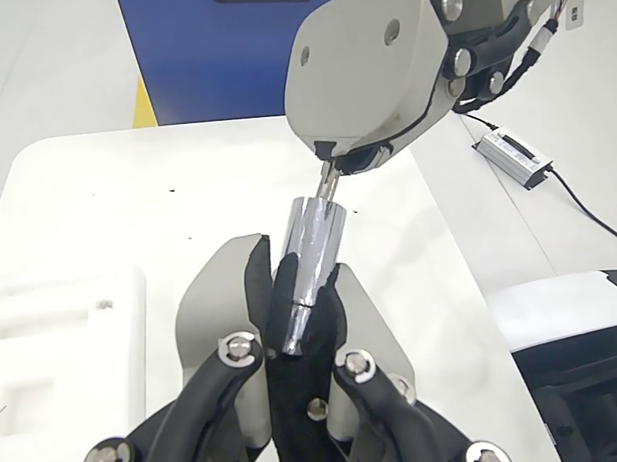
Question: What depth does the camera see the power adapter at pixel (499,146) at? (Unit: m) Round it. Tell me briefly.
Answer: The camera sees the power adapter at pixel (499,146) at a depth of 1.44 m.

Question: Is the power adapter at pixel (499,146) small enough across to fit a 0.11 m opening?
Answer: no

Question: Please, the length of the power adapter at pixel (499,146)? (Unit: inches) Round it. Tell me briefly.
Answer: The overall length of the power adapter at pixel (499,146) works out to 11 in.

